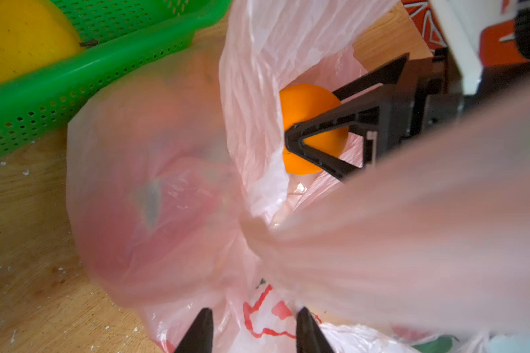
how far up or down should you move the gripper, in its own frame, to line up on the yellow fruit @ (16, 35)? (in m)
Up 0.108 meters

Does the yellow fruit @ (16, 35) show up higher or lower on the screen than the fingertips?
Higher

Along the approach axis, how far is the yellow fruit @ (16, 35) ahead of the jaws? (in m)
0.120 meters

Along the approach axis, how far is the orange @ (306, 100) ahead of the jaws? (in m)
0.118 meters

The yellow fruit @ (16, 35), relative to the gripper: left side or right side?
Left

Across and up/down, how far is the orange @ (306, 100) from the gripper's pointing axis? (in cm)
Right 4.3 centimeters; up 7.0 centimeters

